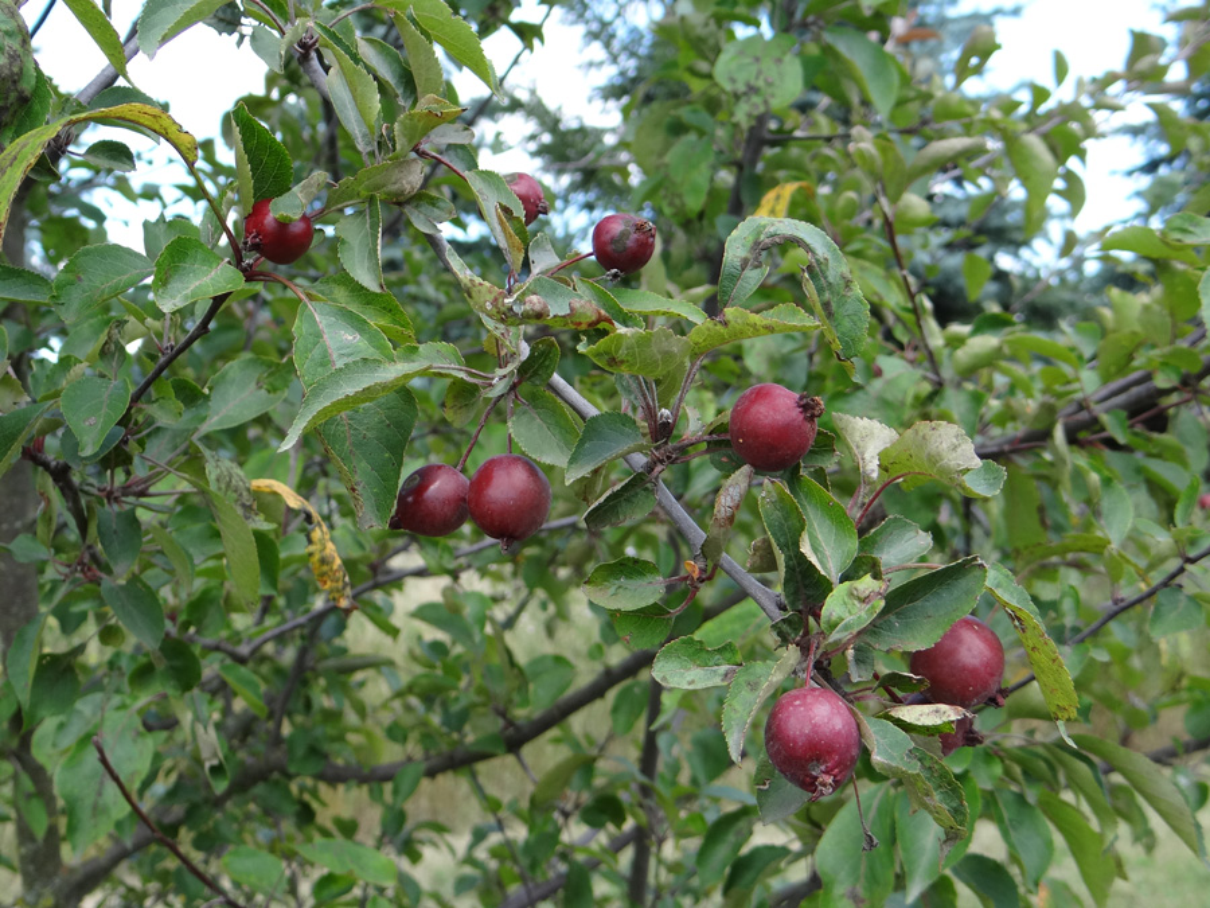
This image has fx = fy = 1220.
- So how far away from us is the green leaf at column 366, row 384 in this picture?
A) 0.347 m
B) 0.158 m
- A
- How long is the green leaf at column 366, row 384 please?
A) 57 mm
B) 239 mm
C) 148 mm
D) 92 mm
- A
